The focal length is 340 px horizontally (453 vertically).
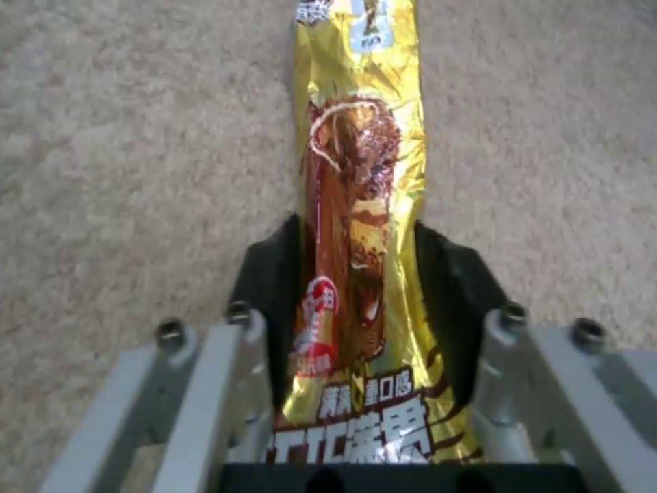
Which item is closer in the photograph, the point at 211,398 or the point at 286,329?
the point at 211,398

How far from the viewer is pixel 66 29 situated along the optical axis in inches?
6.44

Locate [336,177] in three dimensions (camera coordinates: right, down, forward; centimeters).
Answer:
(0.2, -2.0, 12.6)

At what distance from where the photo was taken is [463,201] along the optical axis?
170 mm

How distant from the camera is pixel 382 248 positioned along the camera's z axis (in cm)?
12.1

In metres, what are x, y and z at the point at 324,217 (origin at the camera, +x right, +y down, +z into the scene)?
(-0.002, -0.008, 0.122)

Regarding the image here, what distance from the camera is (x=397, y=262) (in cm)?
12.0

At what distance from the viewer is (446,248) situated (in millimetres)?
105

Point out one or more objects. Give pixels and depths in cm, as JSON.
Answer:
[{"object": "yellow-brown snack wrapper", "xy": [355, 225], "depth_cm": 12.1}]

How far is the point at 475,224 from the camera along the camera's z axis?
0.17 meters

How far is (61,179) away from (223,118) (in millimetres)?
71

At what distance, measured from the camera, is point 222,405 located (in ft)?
0.20

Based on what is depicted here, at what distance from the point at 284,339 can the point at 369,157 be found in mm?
64

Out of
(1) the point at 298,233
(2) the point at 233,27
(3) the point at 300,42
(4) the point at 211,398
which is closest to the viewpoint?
(4) the point at 211,398

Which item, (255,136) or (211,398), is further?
(255,136)

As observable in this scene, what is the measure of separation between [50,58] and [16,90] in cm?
1.8

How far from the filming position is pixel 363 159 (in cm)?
12.8

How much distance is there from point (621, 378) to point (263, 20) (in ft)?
0.63
